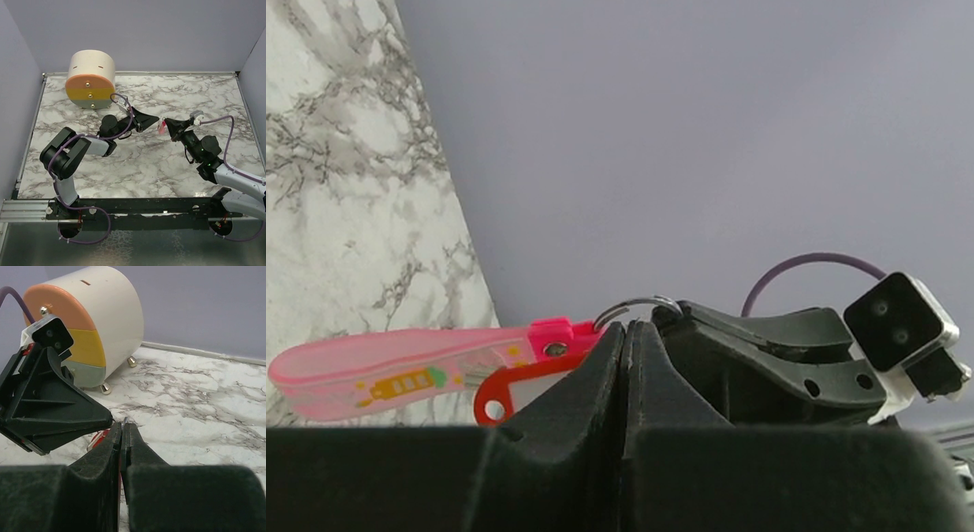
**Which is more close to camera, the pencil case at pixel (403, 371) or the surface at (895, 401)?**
The pencil case at pixel (403, 371).

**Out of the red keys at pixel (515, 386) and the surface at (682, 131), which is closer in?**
The red keys at pixel (515, 386).

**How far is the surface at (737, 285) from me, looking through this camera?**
723 millimetres.

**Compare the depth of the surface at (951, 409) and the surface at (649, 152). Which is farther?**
The surface at (951, 409).

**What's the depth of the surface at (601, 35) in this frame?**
626 millimetres.

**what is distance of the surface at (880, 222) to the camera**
690 millimetres.

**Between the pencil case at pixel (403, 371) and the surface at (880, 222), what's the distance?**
673 millimetres.

